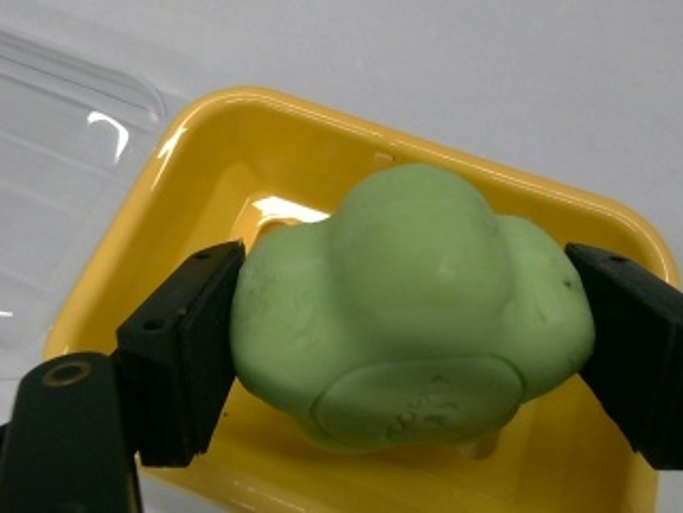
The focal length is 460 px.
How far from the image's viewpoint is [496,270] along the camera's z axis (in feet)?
0.223

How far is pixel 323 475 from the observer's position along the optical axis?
11.4 cm

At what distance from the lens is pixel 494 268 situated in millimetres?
68

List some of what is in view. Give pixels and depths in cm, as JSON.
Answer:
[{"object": "soft green lumpy toy", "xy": [413, 311], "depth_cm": 6.5}, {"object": "square yellow plastic tray", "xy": [233, 150], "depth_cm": 13.0}]

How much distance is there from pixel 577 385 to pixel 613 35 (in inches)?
5.50

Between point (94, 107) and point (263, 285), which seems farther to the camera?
point (94, 107)

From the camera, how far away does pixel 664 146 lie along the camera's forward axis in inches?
6.18

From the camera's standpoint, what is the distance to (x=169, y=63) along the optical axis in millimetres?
168

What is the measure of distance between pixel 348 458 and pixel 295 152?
8.2 cm

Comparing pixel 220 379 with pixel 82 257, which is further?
pixel 82 257

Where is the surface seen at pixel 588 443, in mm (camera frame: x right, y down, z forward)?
(57, 43, 105)

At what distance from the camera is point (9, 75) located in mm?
166

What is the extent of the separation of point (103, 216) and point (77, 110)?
1.68 inches

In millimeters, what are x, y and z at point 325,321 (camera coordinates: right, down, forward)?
(-2, 10, 71)

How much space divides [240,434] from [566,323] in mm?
86

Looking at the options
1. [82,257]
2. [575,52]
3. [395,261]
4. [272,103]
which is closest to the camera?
[395,261]

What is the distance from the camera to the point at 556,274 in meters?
0.076

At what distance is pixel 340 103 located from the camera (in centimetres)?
16.2
